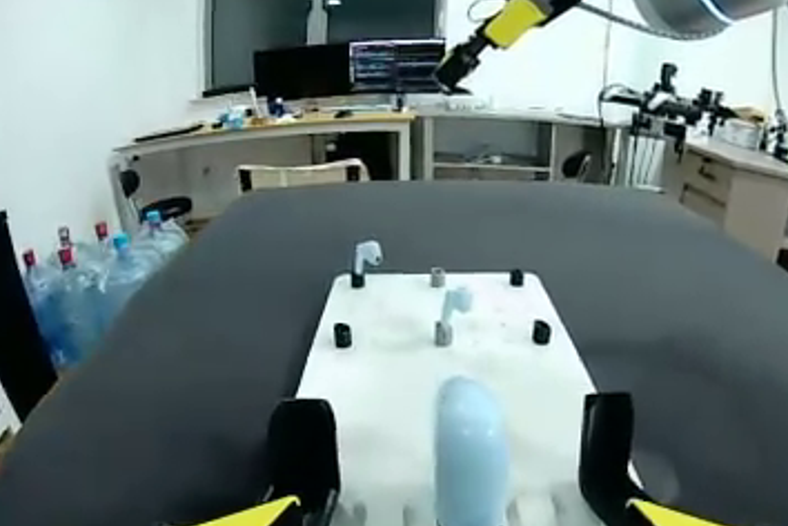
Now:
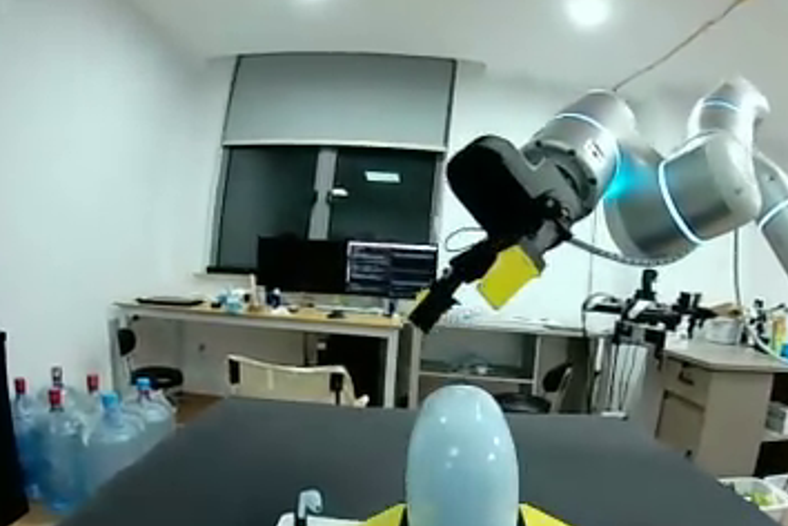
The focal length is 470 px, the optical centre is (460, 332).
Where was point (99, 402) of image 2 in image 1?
[110, 246]
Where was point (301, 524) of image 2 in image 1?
[359, 283]
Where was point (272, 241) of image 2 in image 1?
[269, 53]
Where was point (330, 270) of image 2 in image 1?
[333, 74]
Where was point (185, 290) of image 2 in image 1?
[183, 119]
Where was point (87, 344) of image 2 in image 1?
[90, 194]
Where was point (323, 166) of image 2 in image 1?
out of view
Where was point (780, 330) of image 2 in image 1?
out of view
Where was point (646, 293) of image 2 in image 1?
[665, 87]
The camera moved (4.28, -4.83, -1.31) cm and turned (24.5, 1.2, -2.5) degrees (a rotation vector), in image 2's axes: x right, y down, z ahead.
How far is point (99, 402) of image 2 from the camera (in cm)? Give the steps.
In image 1: (110, 246)
Lens distortion: too large to triangulate
Estimated depth ≈ 138.1 cm
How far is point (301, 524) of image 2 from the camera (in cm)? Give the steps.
In image 1: (359, 283)
Lens distortion: too large to triangulate
Estimated depth ≈ 33.7 cm
